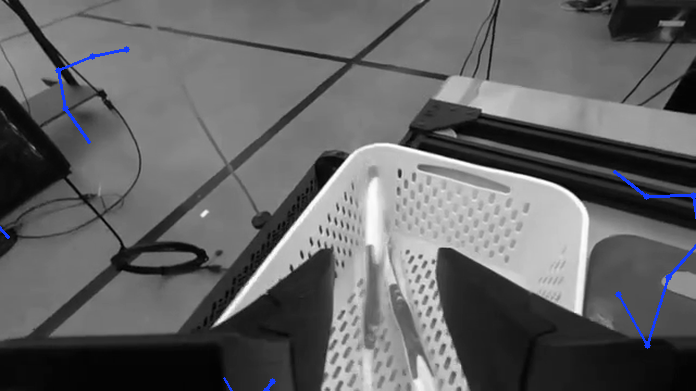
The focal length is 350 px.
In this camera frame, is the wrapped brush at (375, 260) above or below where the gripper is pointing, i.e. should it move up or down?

Down in the wrist-cam view.

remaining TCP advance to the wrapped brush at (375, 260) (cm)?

11.7 cm or so.

